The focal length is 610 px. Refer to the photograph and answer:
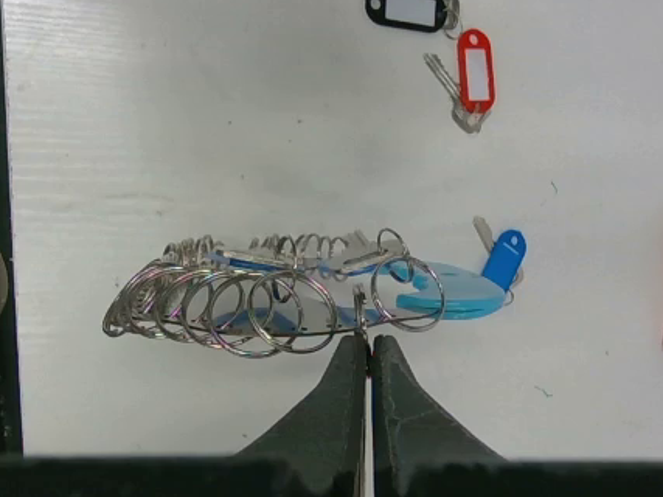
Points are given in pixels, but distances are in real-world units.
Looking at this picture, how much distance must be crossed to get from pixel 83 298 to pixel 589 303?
0.310m

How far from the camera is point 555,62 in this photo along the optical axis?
1.228 feet

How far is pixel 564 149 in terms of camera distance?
382 millimetres

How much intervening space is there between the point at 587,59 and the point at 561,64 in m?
0.022

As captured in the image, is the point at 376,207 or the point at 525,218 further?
the point at 525,218

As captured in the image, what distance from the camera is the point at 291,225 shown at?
328 mm

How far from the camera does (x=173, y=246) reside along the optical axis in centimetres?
30.6

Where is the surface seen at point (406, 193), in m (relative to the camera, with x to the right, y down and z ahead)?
(0.043, -0.031, 0.349)

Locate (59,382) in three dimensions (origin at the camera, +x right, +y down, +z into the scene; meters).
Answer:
(-0.130, 0.065, 0.298)

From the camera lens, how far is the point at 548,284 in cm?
38.6

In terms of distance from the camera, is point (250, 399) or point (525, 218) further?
point (525, 218)

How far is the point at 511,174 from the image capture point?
371mm

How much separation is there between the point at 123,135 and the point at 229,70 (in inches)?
2.40

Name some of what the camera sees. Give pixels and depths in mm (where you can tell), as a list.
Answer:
- black tag (409,8): 339 mm
- keyring (263,300)
- light-blue tag (449,294)

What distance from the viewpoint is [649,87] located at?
1.314 ft

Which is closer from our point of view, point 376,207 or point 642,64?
point 376,207

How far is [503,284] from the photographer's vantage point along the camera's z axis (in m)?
0.368

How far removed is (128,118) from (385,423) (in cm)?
25.0
